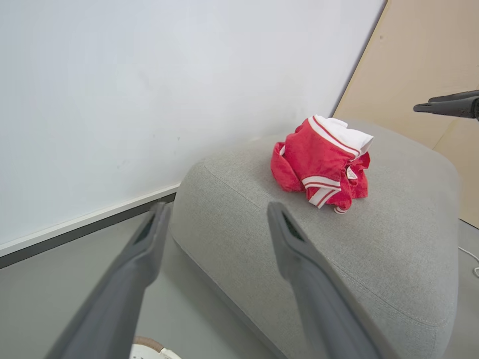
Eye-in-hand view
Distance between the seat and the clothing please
0.18 meters
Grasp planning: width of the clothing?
0.17 meters
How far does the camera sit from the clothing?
0.40 meters
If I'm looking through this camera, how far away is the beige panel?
1.12 meters
